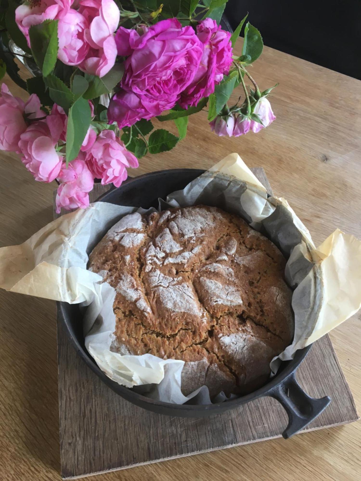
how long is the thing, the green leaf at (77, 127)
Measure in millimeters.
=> Around 54 mm.
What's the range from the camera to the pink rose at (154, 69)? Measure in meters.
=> Around 0.436 m.
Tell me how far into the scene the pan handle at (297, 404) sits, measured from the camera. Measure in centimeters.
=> Around 56.7 cm.
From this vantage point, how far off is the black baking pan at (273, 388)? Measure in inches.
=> Around 21.4 in.
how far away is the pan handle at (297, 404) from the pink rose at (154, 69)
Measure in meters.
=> Around 0.348 m.
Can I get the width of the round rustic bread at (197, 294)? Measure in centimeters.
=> Around 22.4 cm.
